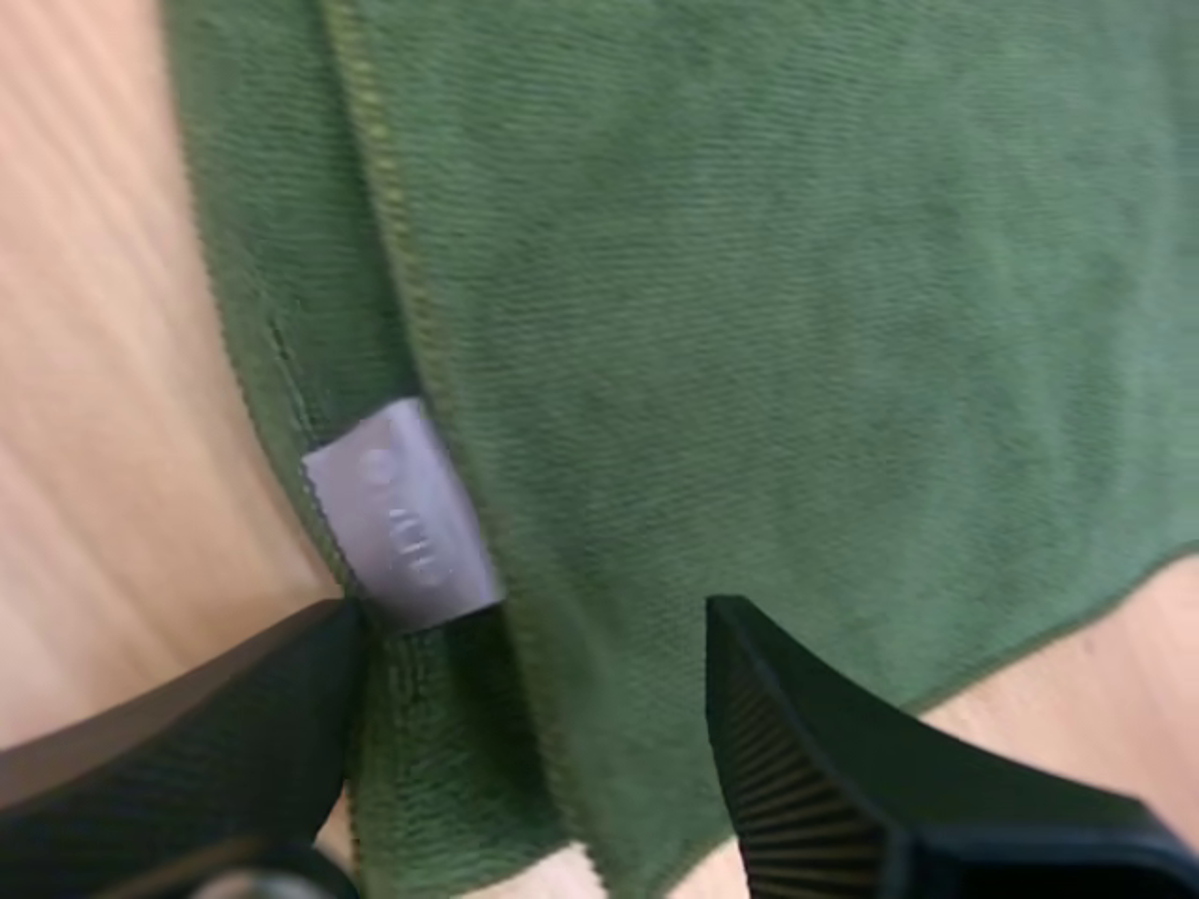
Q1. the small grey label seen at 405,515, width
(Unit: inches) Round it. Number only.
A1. 1

